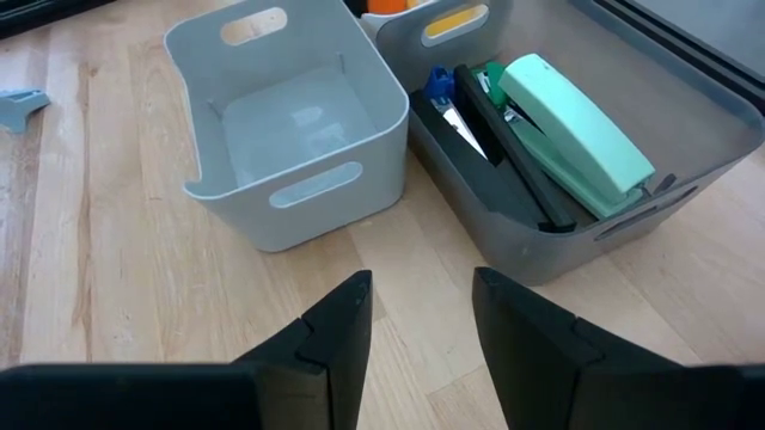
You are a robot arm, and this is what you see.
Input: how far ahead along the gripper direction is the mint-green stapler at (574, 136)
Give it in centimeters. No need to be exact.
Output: Approx. 15cm.
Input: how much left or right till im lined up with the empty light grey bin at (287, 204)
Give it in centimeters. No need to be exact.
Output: That's 7cm left.
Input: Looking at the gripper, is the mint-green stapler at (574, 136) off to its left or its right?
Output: Right, judging by the image.
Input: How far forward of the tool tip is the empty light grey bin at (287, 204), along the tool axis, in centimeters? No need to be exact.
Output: About 12cm.
